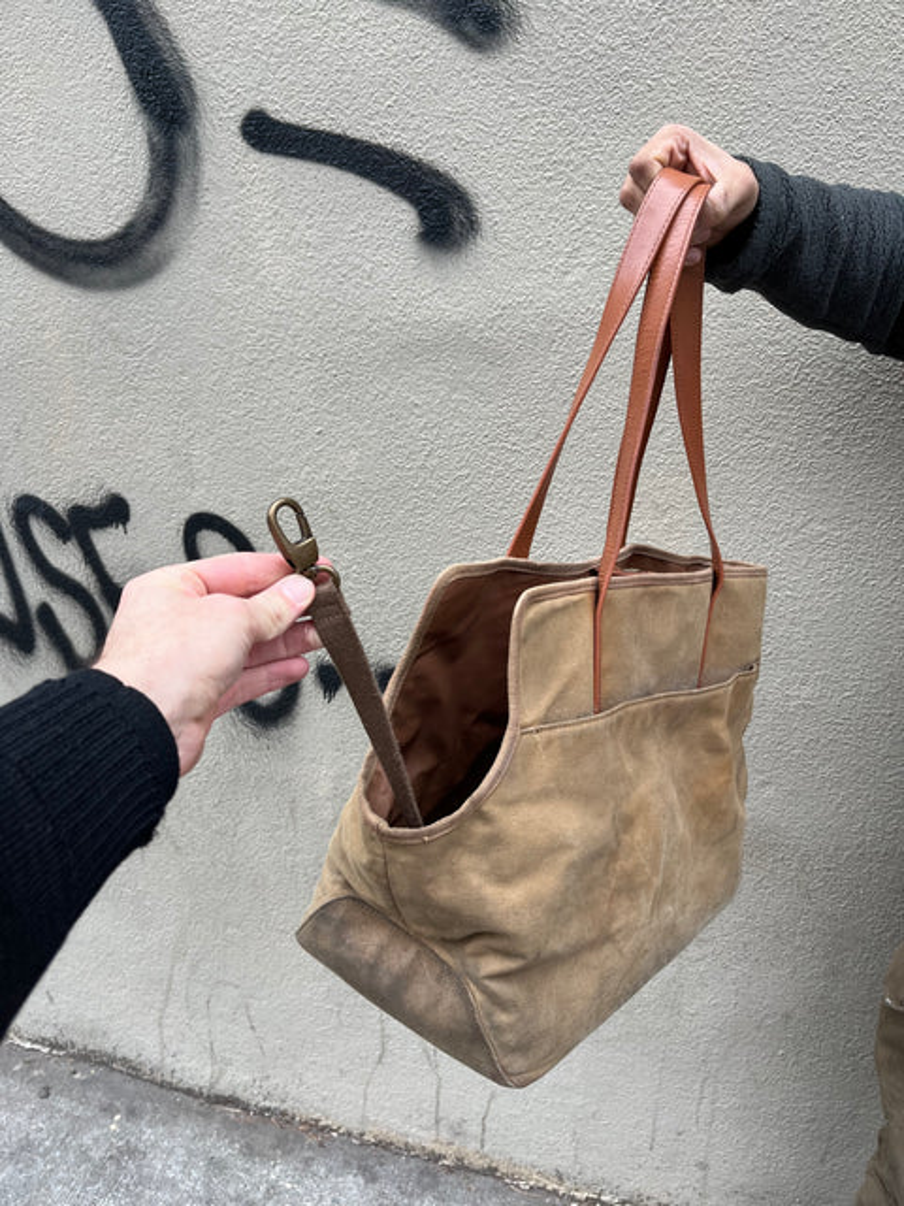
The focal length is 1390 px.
From this vantage point, how far off is the tan suede tote bag in millimeters?
Answer:
897 millimeters
From this vantage point, how far off is the brown leather bag handle seen at 646,387 in millimeters?
Answer:
917 millimeters
From this vantage point, how far off is pixel 539,637 in millimeters?
Answer:
885 millimeters
